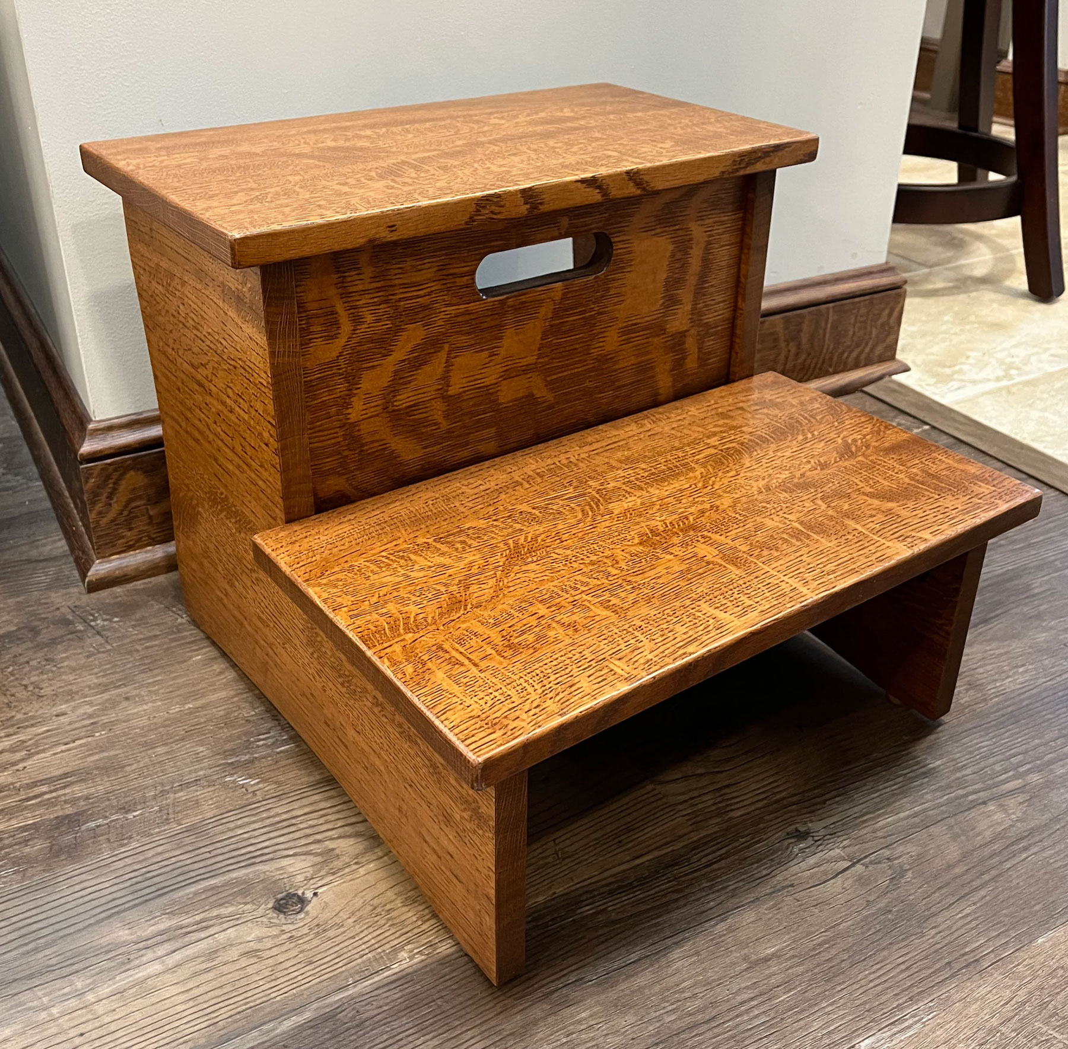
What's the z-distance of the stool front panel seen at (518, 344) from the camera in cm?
104.6

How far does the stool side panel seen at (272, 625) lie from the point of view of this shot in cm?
106.4

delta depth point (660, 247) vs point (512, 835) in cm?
19.8

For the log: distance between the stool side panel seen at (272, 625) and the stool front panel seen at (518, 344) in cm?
23.0

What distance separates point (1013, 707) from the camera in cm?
113.2

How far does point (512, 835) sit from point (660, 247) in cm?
40.0

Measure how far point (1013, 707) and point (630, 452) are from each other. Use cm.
31.1

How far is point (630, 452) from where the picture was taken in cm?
106.7

